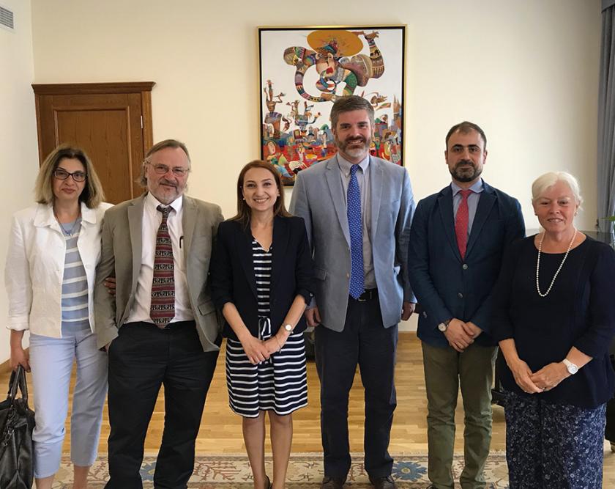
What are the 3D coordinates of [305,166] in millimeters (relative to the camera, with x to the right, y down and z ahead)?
(-16, -699, 4617)

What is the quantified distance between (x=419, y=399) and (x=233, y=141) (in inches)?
107

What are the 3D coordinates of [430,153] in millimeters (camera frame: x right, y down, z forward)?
(1114, -825, 4656)

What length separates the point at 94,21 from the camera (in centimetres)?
456

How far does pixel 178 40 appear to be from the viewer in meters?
4.57

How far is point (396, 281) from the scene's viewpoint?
2365 mm

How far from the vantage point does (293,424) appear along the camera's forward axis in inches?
125

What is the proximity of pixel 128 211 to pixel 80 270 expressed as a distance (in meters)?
0.31

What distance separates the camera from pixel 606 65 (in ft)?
14.4

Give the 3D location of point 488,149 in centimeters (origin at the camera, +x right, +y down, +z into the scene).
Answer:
(163, -85, 460)

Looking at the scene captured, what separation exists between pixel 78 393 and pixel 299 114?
10.3 ft

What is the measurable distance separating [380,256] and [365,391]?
0.66m

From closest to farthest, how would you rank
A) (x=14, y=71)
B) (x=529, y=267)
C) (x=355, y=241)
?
(x=529, y=267)
(x=355, y=241)
(x=14, y=71)

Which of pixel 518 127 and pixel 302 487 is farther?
pixel 518 127

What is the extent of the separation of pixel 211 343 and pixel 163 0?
364 centimetres

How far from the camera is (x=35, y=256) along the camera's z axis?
6.68ft

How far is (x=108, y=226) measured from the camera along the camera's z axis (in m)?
2.10

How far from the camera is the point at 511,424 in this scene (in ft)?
6.51

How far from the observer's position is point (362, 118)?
2.26m

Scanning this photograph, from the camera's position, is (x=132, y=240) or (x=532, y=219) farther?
(x=532, y=219)

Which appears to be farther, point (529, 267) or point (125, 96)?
point (125, 96)

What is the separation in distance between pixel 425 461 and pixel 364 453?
329mm

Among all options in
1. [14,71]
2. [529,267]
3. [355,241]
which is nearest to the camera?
[529,267]
